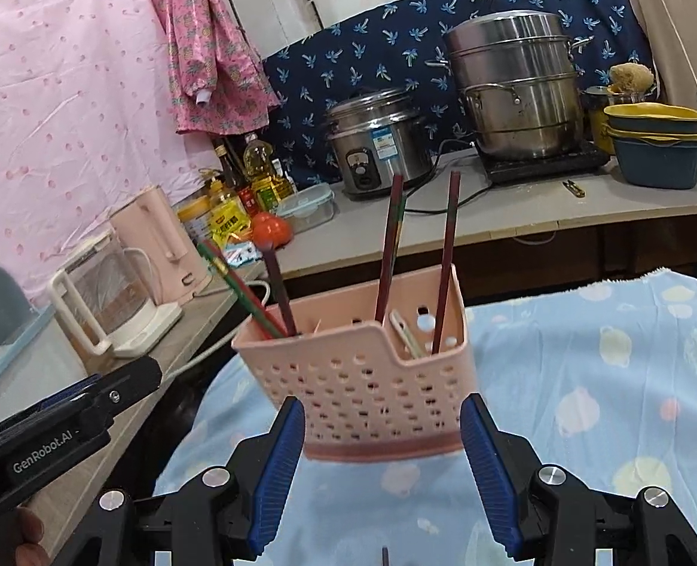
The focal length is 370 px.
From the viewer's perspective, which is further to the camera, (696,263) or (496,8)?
(496,8)

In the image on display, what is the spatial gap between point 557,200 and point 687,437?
0.500 metres

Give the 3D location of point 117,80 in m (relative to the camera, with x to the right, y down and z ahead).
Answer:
(-0.704, -0.617, 0.830)

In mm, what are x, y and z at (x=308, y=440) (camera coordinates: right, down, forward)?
(-41, 149, 330)

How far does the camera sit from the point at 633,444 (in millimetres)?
209

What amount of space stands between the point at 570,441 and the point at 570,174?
0.629 metres

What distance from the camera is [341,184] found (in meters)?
1.250

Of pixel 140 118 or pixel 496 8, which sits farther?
pixel 140 118

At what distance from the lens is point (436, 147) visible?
1129mm

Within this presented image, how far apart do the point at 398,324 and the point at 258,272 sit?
495 mm

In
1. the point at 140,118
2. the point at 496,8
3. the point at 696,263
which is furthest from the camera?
the point at 140,118

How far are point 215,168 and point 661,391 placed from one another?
125.5cm

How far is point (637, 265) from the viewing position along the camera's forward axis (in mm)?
607

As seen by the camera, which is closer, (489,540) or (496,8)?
(489,540)

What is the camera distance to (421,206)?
77.3 cm

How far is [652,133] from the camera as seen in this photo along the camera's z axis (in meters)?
0.440

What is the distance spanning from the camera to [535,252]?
66.7cm

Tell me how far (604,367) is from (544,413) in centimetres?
7.6

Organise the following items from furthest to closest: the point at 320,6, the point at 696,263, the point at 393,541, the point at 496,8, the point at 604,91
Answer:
the point at 320,6, the point at 496,8, the point at 604,91, the point at 696,263, the point at 393,541

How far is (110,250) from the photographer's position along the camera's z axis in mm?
572

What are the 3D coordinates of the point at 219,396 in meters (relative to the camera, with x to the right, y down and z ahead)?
(-0.183, 0.154, 0.476)

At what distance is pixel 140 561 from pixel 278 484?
1.67 inches

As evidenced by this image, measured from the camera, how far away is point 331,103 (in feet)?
3.596
